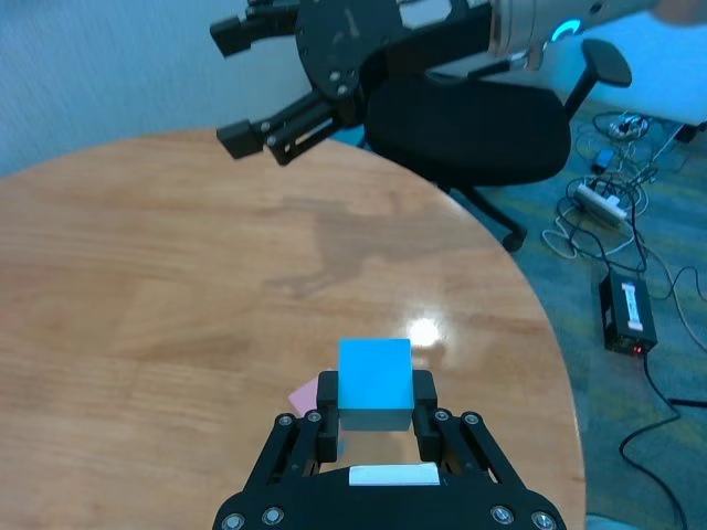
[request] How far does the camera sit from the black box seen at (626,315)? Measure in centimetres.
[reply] About 117.6 cm from the camera.
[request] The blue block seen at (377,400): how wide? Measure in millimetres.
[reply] 29 mm, roughly.
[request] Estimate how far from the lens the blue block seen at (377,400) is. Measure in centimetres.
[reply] It's roughly 16.6 cm from the lens.
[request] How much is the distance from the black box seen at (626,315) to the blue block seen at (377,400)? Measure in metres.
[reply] Roughly 1.260 m.
